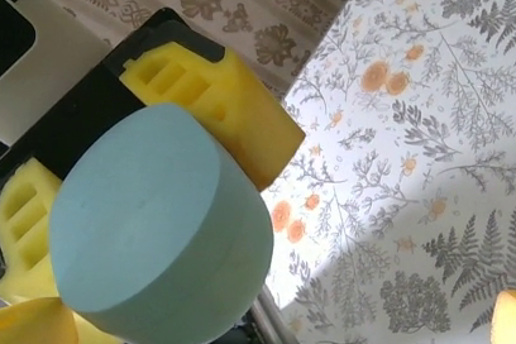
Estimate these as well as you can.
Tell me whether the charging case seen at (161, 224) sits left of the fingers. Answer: yes
